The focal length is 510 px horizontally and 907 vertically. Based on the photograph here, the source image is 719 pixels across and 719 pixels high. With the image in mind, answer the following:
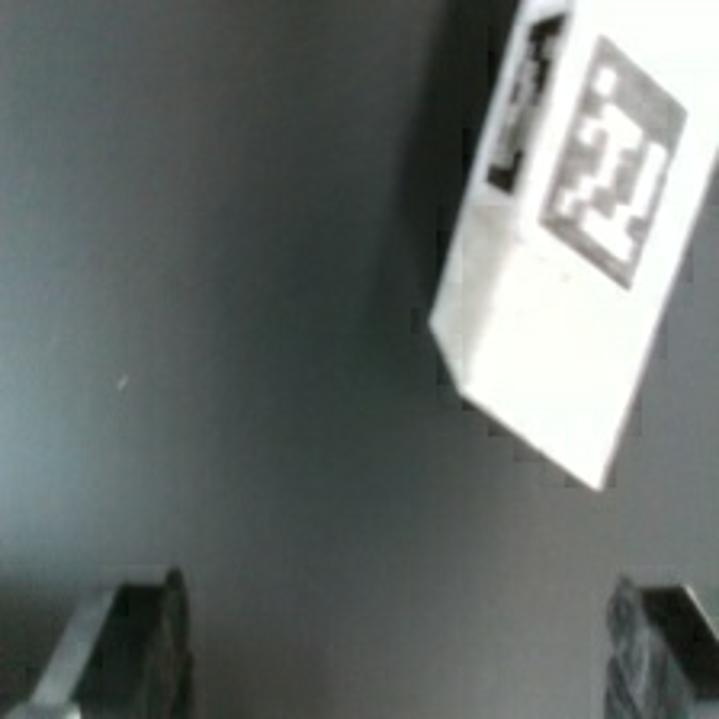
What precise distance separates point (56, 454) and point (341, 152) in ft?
0.260

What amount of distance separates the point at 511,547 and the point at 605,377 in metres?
0.048

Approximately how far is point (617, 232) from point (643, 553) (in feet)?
0.229

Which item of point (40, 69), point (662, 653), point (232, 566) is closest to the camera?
point (662, 653)

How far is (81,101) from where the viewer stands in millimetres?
110

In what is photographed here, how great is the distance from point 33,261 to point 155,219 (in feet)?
0.091

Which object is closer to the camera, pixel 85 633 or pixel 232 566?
pixel 85 633

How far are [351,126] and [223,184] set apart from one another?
0.030m

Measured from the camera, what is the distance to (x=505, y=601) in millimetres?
137

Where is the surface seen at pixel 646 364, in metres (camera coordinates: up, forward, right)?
(-0.001, 0.129, 0.071)

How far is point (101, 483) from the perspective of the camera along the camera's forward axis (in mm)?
123

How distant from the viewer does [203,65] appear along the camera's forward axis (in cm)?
11.0

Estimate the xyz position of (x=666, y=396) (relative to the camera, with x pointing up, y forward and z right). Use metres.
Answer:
(-0.006, 0.131, 0.077)

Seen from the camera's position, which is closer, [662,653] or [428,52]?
[662,653]

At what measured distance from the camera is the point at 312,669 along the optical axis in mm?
136

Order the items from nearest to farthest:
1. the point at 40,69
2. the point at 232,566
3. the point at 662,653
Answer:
the point at 662,653
the point at 40,69
the point at 232,566

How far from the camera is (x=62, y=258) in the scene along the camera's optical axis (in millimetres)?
115

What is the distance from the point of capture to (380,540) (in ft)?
0.431

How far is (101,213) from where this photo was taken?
11.4cm

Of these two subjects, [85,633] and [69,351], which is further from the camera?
[69,351]

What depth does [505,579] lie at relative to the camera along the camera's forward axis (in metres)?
0.136

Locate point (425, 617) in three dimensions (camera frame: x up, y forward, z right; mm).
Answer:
(-40, 136, 16)

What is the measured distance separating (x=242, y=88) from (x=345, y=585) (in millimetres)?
73
